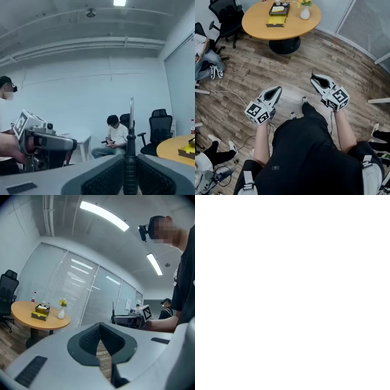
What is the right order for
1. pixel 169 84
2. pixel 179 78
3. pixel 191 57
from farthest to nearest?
pixel 169 84
pixel 179 78
pixel 191 57

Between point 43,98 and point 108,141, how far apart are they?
6.283ft

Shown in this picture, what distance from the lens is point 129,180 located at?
8.9cm

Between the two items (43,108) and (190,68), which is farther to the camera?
(43,108)

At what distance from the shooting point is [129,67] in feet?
8.132

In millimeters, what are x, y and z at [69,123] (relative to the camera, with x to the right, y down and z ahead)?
(-668, 590, 2397)

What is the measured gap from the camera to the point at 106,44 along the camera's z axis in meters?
2.225

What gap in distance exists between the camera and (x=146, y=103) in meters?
2.213

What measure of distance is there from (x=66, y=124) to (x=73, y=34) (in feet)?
7.333

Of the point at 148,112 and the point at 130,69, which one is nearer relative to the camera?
the point at 148,112

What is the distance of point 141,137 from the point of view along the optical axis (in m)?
2.083

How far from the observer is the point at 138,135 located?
1695 mm

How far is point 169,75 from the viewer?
6.460 ft

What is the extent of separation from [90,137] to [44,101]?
4.784 ft

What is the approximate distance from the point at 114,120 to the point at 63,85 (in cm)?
156.6

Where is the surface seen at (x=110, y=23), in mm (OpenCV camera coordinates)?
(232, -1985, 2454)

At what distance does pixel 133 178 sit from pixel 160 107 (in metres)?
2.526

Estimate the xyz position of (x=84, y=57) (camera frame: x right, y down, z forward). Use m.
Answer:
(-0.381, -1.028, 2.699)

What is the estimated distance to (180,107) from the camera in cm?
159.4

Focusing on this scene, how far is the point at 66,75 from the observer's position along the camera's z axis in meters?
2.661

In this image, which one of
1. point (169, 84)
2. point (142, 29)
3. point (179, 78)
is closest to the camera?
point (179, 78)

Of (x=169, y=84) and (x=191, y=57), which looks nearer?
(x=191, y=57)

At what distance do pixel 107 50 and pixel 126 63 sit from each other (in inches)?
25.21
